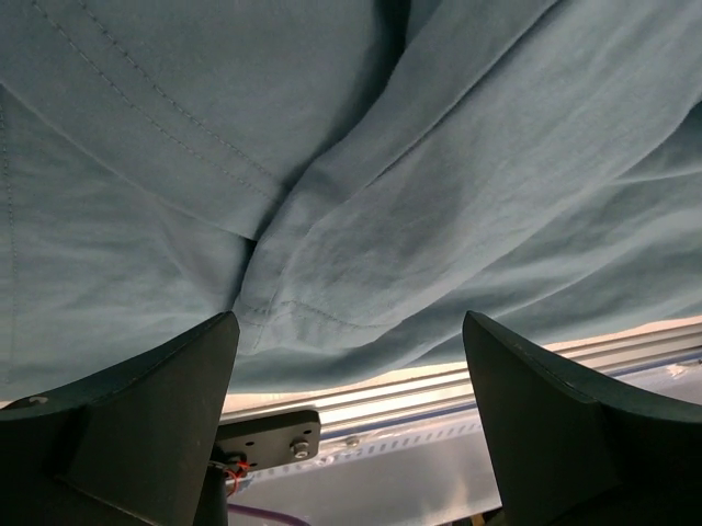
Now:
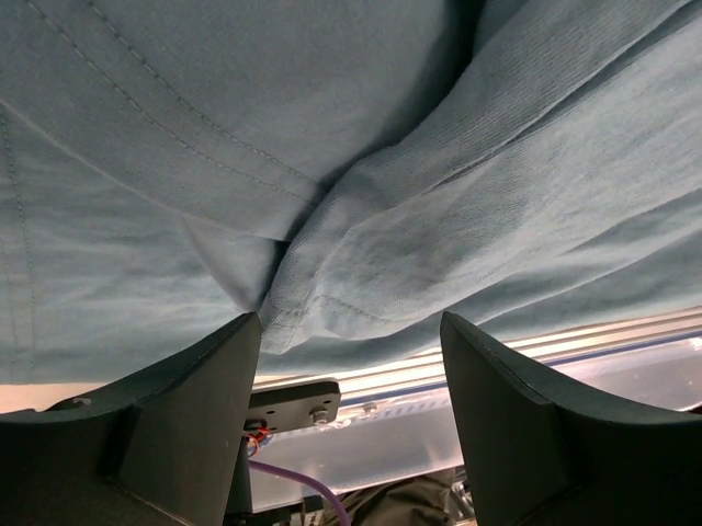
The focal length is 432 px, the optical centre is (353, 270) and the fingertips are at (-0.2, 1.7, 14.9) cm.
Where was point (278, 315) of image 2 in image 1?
[247, 312]
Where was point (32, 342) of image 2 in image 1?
[10, 355]
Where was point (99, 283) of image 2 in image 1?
[80, 291]
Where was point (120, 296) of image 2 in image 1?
[100, 305]
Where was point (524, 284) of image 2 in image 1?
[490, 297]
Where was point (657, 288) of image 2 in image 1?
[617, 302]
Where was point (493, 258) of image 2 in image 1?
[443, 250]
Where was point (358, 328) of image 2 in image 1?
[328, 335]
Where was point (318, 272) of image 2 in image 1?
[285, 271]
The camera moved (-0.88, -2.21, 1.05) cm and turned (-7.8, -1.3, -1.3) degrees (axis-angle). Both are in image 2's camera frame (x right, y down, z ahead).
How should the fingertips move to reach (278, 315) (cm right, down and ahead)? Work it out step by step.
Match in image 1: (247, 312)
Lens distortion: small
With the camera's turn undone = (247, 312) rotated by (7.8, 1.3, 1.3) degrees = (257, 251)
Parallax in y = 251 − 315 = -64 px
Pixels from centre = 251 − 270 = -19 px
Depth = (focal length × move down − pixels from centre × move ahead) ÷ parallax = (432 × (-2.21) − (-19) × 1.05) ÷ (-64) = (-954.72 − (-19.95)) ÷ (-64) = -934.77 ÷ (-64) = 14.6 cm
Right of the camera = (x − centre x) × depth ÷ focal length = (278 − 353) × 14.6 ÷ 432 = -2.5 cm
Down from the camera = (y − centre y) × depth ÷ focal length = (315 − 270) × 14.6 ÷ 432 = 1.5 cm
Offset = (right, down, depth) − fingertips = (-2.5, 1.5, 14.6) − (-0.2, 1.7, 14.9) = (-2.3, -0.2, -0.3) cm
Would closing now pinch that exact spot? maybe
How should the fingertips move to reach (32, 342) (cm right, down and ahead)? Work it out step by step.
Match in image 1: (10, 355)
Lens distortion: small
With the camera's turn undone = (10, 355) rotated by (7.8, 1.3, 1.3) degrees = (30, 287)
Parallax in y = 287 − 342 = -55 px
Pixels from centre = 287 − 270 = 17 px
Depth = (focal length × move down − pixels from centre × move ahead) ÷ parallax = (432 × (-2.21) − 17 × 1.05) ÷ (-55) = (-954.72 − 17.85) ÷ (-55) = -972.57 ÷ (-55) = 17.7 cm
Right of the camera ≈ -13.3 cm
Down from the camera ≈ 3.0 cm
Offset = (right, down, depth) − fingertips = (-13.3, 3.0, 17.7) − (-0.2, 1.7, 14.9) = (-13.1, 1.3, 2.8) cm
Would closing now pinch that exact spot? no
